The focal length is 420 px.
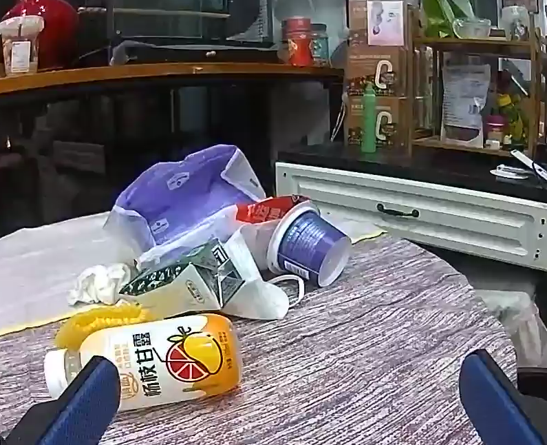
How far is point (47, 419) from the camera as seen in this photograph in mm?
77

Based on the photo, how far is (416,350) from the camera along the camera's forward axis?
0.339 meters

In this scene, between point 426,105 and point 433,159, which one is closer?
point 433,159

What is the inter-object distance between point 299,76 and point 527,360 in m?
1.059

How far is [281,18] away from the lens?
150.7 cm

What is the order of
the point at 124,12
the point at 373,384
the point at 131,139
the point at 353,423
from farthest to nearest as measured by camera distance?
the point at 131,139
the point at 124,12
the point at 373,384
the point at 353,423

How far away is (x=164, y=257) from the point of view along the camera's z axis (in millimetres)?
405

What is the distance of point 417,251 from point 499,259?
0.426 metres

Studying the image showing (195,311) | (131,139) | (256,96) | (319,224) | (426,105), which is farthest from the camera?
(131,139)

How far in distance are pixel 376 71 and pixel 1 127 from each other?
5.583 feet

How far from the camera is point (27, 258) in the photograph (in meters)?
0.556

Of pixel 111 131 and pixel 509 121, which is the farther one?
pixel 111 131

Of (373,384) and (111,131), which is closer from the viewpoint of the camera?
(373,384)

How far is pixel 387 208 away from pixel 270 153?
31.81 inches

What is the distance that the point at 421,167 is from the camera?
37.38 inches

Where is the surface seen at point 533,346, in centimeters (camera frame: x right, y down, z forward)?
(58.5, 27.5, 79.3)

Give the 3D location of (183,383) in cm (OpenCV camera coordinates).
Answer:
(-6.1, 10.7, 26.5)

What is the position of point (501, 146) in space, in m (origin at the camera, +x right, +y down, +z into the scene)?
(0.609, -0.209, 1.003)

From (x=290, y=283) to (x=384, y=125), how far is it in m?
0.896

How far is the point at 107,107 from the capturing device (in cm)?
203.2

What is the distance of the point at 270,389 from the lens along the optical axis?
303 millimetres

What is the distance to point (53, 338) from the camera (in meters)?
0.364

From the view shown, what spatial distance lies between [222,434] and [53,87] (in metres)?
0.716
